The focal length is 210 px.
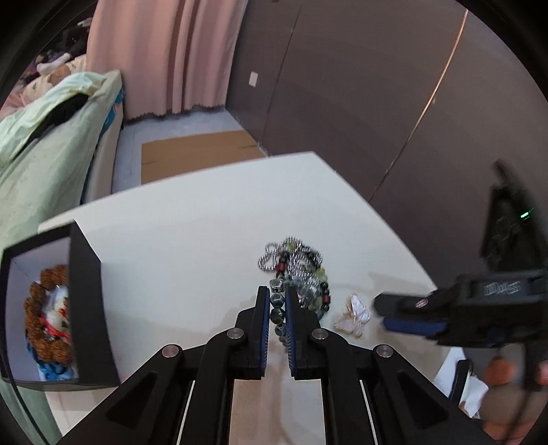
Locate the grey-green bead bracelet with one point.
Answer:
(276, 301)

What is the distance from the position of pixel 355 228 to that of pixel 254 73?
1.241m

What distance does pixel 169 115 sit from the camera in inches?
48.95

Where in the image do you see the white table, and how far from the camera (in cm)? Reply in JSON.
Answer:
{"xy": [178, 240], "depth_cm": 18.6}

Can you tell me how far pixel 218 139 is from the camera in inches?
44.57

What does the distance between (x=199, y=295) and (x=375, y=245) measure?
0.672 feet

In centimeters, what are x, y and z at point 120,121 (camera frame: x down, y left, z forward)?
(-71.0, 94.4, 87.2)

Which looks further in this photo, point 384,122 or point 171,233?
point 384,122

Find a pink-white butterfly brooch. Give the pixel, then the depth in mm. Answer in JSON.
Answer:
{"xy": [355, 313], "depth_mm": 175}

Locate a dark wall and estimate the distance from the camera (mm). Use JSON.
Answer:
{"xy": [376, 103], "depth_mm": 500}

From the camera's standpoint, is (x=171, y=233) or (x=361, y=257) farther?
(x=361, y=257)

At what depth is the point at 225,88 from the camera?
1.263 meters

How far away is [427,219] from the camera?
1.576ft

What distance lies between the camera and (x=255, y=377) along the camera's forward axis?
0.062 m

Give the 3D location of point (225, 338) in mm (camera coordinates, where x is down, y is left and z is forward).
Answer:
(38, 19, 71)

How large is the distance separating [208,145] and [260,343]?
1209 millimetres

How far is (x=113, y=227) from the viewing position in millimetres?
172

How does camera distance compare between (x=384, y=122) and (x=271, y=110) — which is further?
(x=271, y=110)

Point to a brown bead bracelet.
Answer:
(41, 318)

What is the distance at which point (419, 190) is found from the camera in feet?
1.581

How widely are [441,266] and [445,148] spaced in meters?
0.327

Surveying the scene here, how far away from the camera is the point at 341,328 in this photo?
0.543 feet

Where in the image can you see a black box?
(85, 308)
